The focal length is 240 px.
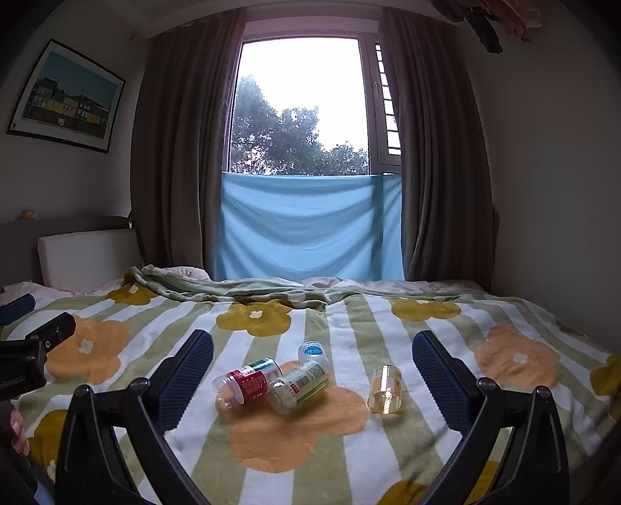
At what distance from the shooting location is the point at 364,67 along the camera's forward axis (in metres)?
1.20

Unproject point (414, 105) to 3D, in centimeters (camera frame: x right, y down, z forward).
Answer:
(59.6, -91.8, 106.2)

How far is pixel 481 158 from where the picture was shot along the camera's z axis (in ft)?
3.49

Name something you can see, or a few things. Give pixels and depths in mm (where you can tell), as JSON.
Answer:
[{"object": "white cushion", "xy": [85, 256]}, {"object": "flowered blanket", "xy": [271, 439], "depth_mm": 311}]

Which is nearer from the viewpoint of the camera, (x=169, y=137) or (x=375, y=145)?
(x=169, y=137)

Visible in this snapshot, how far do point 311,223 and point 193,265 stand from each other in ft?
2.25

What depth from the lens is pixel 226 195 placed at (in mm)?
1248

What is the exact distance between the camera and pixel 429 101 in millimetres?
1017

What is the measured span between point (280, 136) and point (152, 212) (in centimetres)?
86.8

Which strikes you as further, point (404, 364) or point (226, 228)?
point (226, 228)

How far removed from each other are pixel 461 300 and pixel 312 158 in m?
1.10

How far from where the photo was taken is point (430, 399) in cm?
37.5

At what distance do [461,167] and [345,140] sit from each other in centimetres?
72.6

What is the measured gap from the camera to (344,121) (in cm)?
129.6

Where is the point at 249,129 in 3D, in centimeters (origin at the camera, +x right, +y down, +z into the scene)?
(-38.0, -82.3, 126.0)

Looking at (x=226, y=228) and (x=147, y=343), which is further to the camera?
(x=226, y=228)

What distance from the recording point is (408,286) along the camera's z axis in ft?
3.65

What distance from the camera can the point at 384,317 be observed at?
28.23 inches
